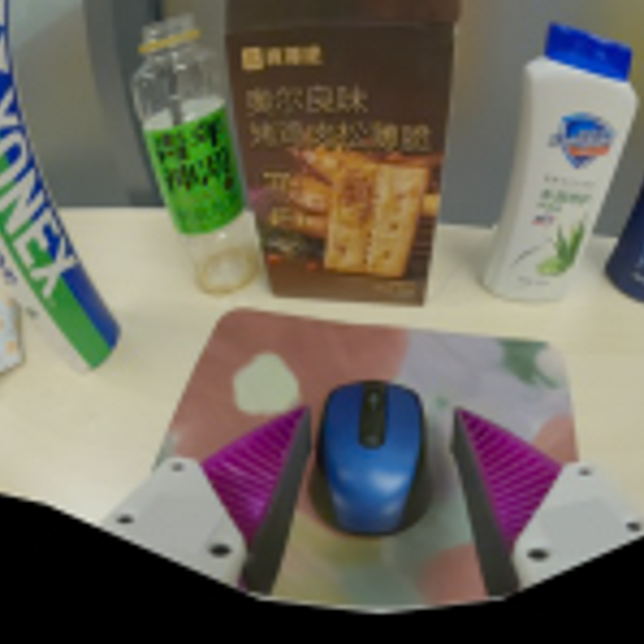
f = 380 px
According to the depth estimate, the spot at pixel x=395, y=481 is 16 centimetres from the camera.
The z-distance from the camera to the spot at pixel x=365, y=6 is 13 centimetres.
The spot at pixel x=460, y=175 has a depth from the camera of 40 centimetres.
